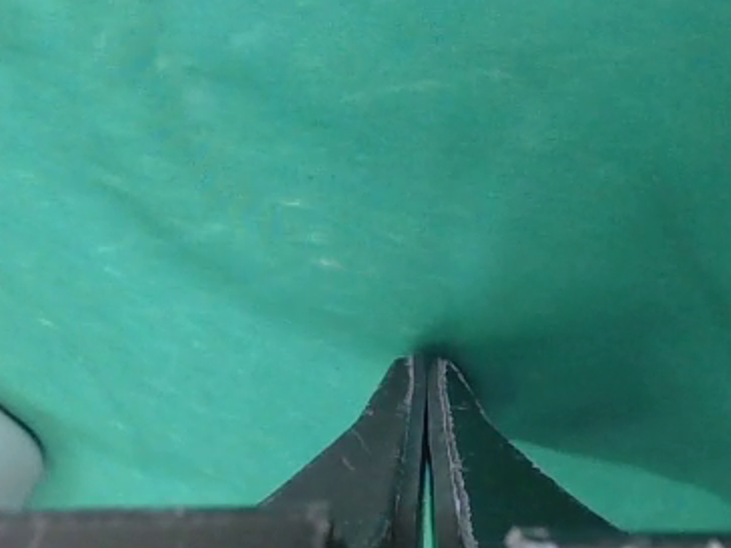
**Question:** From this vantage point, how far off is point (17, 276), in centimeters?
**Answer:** 18.4 cm

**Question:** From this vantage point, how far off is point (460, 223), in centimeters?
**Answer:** 12.0 cm

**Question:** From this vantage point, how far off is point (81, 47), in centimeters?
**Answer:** 13.8 cm

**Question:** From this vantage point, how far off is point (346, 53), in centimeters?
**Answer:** 11.5 cm

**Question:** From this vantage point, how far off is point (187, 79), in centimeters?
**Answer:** 13.1 cm

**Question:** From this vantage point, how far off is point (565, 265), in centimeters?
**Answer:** 11.4 cm

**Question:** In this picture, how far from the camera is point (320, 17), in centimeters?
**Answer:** 11.4 cm

